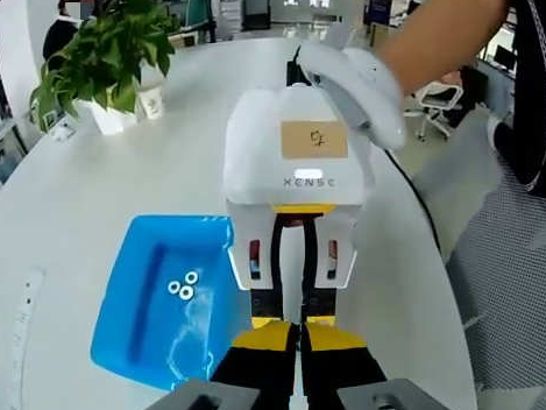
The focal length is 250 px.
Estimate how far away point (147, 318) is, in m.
0.206
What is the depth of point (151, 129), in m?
0.467
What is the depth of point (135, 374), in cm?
13.1
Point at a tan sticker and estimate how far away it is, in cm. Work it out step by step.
Location: (306, 140)
Edges: (282, 140), (346, 140)
Apparent size = 346 - 282 = 64 px
Physical size ≈ 2.4 cm
Depth = focal length × physical size / apparent size = 250 × 2.4 / 64 = 9.4 cm
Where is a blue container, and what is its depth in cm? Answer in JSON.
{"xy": [158, 339], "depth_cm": 19.3}
